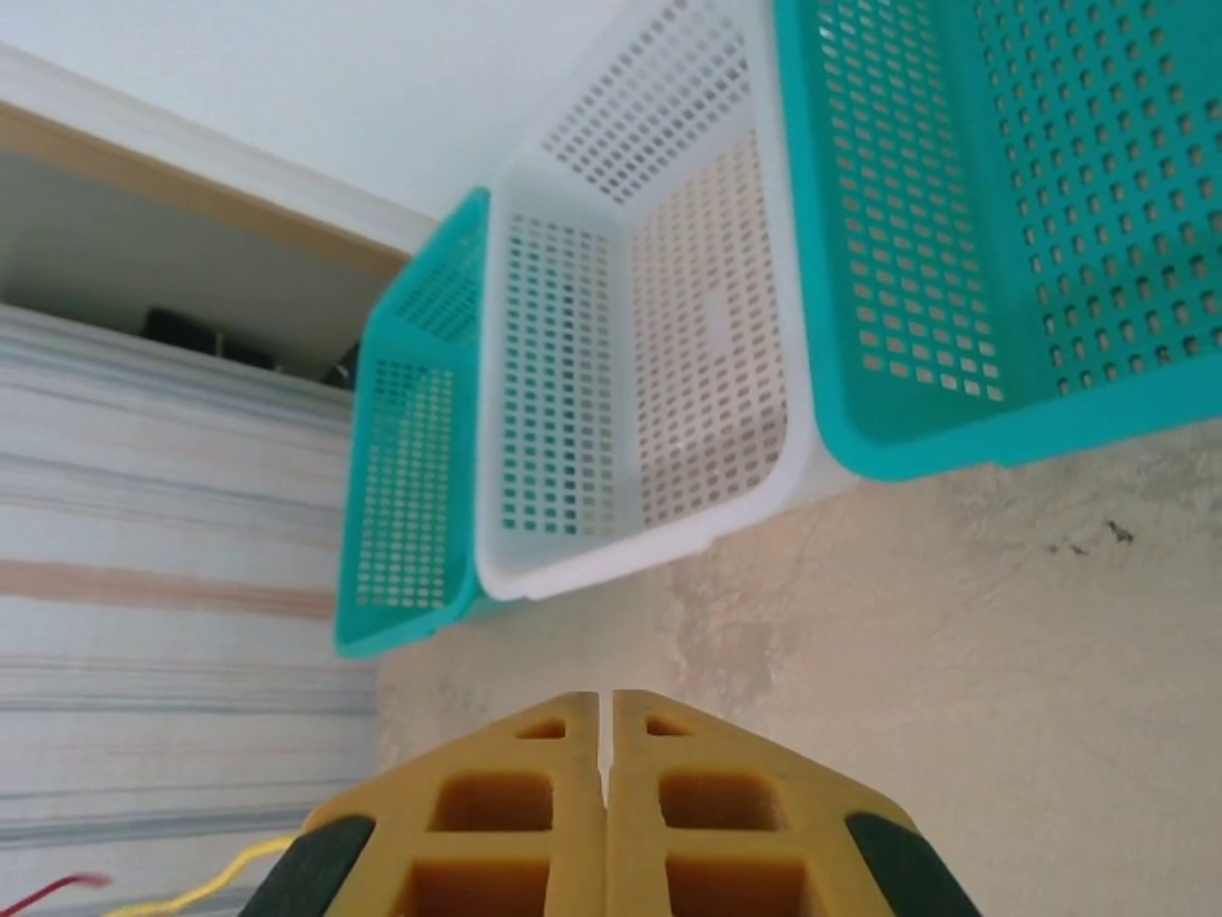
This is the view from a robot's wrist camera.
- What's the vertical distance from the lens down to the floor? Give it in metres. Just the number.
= 0.327
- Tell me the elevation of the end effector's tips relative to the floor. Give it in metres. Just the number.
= 0.266
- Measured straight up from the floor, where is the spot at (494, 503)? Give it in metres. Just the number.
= 0.101
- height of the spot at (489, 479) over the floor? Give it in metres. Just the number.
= 0.105
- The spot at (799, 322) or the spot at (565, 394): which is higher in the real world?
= spot at (799, 322)
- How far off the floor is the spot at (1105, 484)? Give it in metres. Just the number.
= 0.000
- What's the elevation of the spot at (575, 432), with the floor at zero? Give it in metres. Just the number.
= 0.047
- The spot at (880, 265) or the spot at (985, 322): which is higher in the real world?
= spot at (880, 265)
